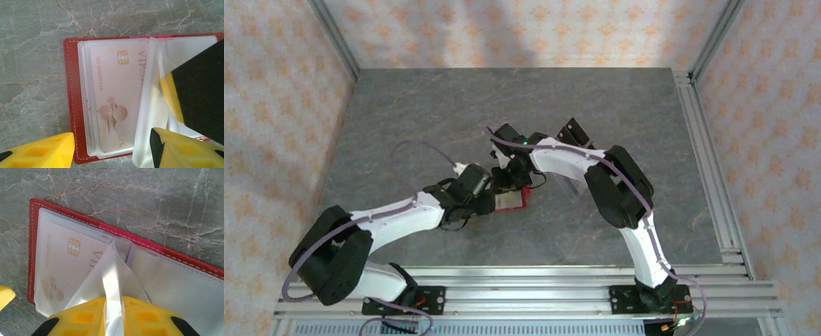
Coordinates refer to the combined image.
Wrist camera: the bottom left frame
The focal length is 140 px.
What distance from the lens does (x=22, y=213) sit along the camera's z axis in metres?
0.12

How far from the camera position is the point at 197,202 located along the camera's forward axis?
0.07 metres

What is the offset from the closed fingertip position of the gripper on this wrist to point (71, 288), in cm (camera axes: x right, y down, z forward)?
(-3.5, -0.4, 2.0)

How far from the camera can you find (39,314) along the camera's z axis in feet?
0.50

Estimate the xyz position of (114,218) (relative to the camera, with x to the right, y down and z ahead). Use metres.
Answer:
(0.001, -0.020, 0.085)

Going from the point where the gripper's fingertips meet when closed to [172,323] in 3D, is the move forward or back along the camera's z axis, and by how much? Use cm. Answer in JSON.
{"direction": "back", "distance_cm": 3.4}

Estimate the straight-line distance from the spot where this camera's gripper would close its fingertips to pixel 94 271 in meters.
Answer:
0.03

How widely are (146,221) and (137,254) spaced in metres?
0.02

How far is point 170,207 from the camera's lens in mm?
71

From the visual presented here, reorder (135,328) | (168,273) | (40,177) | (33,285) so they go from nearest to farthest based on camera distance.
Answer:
(135,328) < (168,273) < (40,177) < (33,285)

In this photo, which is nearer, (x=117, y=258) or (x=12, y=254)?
(x=117, y=258)

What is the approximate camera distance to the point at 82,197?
9.1 centimetres

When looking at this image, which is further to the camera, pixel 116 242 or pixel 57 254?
pixel 57 254

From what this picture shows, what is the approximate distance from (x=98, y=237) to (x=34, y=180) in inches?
2.70

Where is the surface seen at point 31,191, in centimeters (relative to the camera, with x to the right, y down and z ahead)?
(-6.5, -4.7, 10.7)

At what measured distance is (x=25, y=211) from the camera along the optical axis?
11.6 cm

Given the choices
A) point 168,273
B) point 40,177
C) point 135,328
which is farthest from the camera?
point 40,177

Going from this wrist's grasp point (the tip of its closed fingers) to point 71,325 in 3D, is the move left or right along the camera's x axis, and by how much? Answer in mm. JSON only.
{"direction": "left", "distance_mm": 19}

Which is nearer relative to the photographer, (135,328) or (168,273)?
(135,328)

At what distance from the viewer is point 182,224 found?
71 millimetres

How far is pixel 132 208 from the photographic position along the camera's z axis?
0.08 m

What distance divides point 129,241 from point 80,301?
0.06m

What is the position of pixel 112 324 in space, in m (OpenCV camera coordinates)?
(-0.001, 0.052, 0.097)

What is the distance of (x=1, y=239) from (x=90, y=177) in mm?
123

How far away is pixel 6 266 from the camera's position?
0.15 m

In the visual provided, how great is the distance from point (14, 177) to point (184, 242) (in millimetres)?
136

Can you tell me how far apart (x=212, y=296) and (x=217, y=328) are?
0.068 ft
